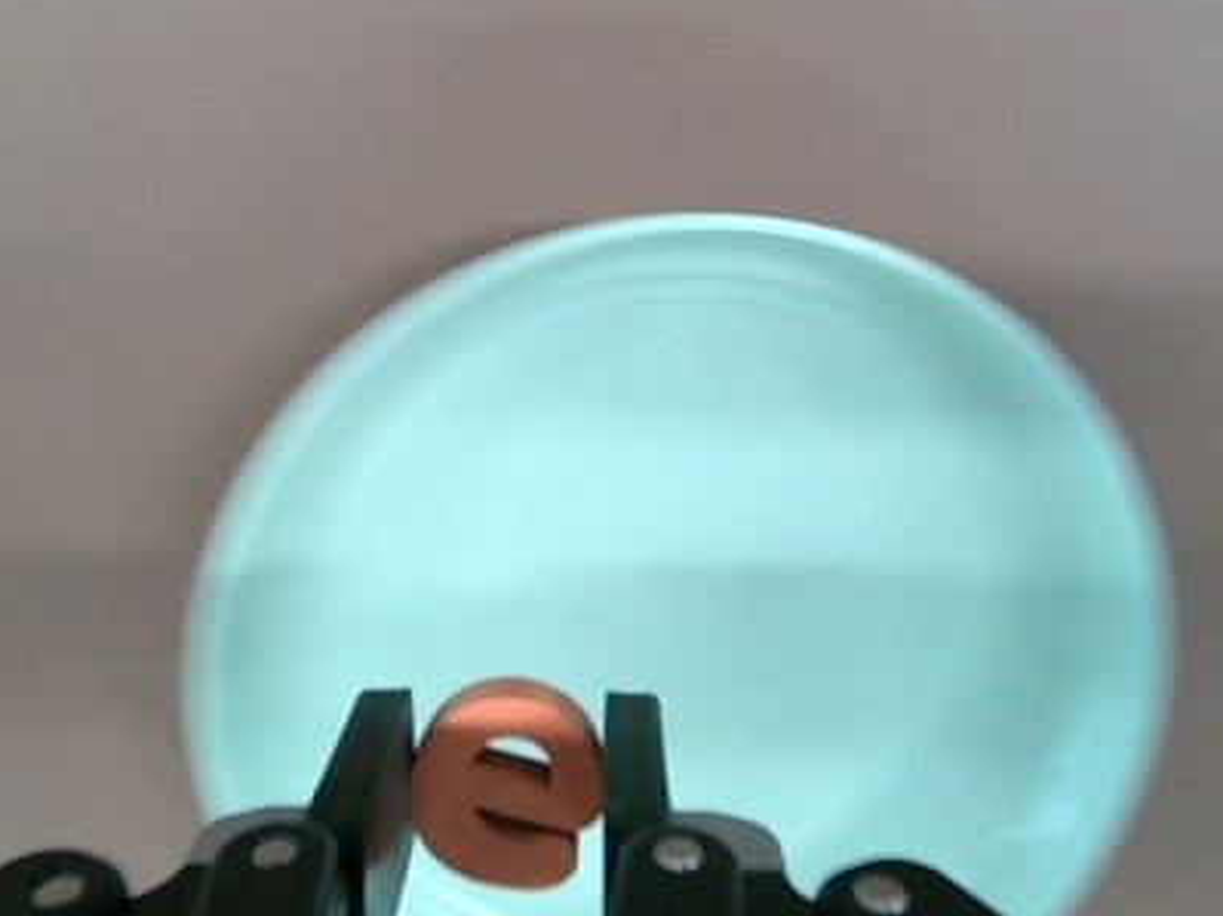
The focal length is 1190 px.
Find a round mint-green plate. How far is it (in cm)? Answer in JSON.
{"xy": [751, 468], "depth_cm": 25.3}
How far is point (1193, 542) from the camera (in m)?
0.270
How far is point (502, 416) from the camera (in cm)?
24.6
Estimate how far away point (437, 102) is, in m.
0.239
